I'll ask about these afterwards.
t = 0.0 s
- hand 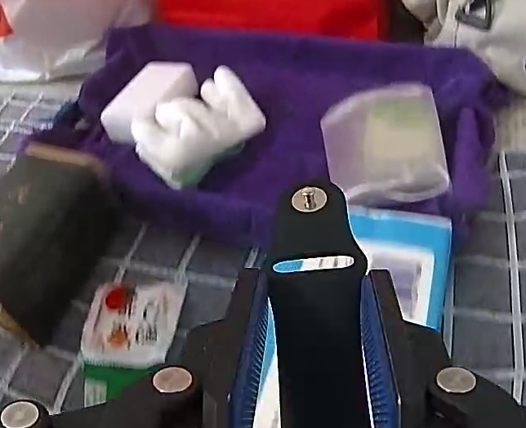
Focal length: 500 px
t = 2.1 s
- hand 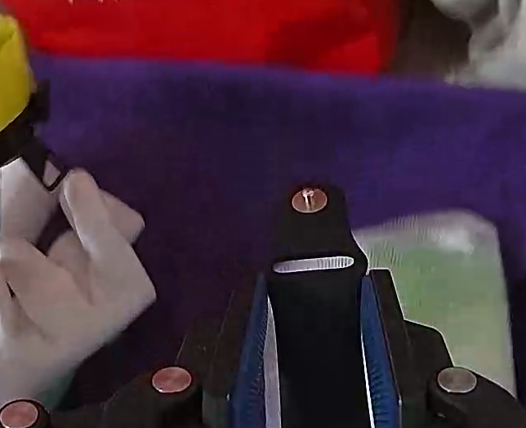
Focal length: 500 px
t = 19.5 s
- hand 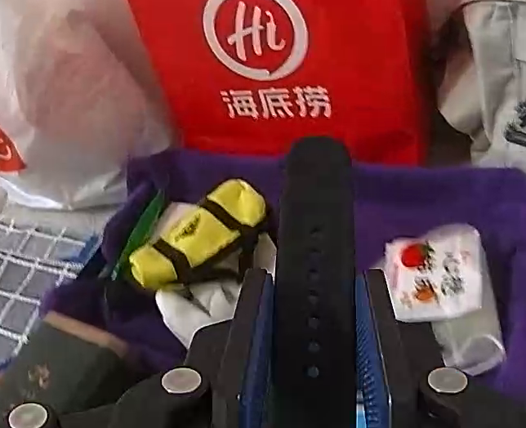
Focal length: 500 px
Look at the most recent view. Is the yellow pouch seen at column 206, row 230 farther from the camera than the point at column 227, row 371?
Yes.
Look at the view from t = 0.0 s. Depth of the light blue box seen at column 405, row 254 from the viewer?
24.2 centimeters.
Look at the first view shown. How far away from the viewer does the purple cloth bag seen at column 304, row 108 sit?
41.7 centimeters.
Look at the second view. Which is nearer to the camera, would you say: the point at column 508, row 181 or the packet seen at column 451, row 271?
The packet seen at column 451, row 271.
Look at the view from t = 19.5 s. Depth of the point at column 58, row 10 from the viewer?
40.8 centimeters.
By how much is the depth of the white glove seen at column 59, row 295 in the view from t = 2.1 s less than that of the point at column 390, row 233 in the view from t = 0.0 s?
6.3 centimeters.
